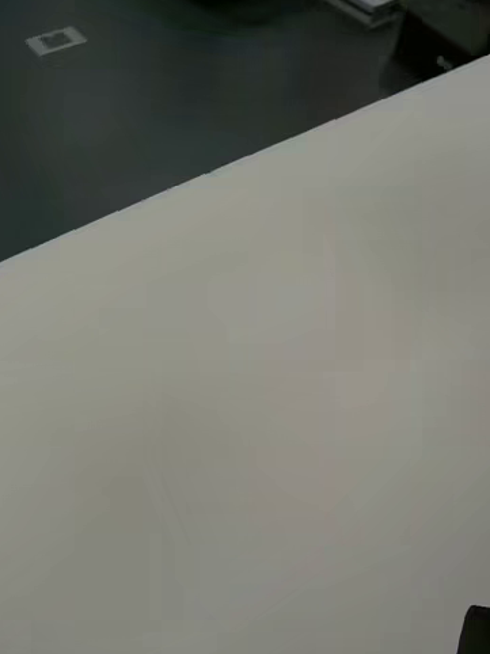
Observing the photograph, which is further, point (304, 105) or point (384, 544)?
point (304, 105)

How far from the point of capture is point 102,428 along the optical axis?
1.324ft

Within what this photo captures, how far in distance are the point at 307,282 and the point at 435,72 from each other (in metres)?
2.058

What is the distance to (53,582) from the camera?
1.095 feet

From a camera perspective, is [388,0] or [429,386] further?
[388,0]

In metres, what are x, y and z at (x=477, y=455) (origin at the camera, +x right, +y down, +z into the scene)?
(0.181, 0.100, 0.415)

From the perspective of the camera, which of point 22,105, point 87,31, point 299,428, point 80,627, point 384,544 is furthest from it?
point 87,31

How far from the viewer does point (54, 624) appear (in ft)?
1.045

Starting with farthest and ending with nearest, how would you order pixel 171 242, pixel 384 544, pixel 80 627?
pixel 171 242 → pixel 384 544 → pixel 80 627

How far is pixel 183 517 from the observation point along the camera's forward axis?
36.7 cm

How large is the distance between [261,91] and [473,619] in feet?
7.401

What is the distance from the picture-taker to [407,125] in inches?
26.99

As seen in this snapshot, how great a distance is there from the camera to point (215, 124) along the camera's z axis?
1.986 metres

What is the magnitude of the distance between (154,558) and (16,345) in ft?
0.706

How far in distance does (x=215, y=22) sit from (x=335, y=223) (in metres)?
2.259

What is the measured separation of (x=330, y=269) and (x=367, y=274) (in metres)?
0.036

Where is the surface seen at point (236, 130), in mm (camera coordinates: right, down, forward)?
(-31, -708, 1968)

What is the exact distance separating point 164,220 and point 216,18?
2300 mm

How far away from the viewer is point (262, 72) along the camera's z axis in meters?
2.211

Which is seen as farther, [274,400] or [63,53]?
[63,53]

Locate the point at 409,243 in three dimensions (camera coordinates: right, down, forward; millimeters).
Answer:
(167, -85, 555)

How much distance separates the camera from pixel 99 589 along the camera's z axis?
333 millimetres

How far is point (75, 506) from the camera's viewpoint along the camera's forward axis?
365mm
